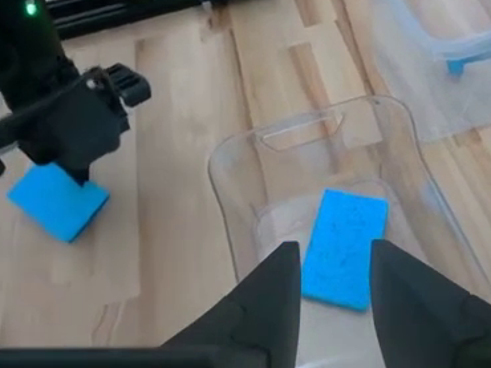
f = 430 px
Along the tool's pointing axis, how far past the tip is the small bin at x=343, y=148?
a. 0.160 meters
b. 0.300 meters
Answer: b
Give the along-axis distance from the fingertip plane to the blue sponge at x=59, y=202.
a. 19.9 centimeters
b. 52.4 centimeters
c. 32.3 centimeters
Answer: c
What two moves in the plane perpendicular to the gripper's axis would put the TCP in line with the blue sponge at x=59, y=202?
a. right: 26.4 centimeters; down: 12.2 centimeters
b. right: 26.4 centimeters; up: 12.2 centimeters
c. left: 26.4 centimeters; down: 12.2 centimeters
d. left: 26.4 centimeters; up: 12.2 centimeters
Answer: c
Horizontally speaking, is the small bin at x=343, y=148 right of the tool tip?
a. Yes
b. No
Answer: a
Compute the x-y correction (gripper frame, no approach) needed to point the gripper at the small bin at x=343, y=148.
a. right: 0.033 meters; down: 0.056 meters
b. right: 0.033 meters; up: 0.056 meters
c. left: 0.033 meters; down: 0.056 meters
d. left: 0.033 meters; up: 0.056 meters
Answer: a
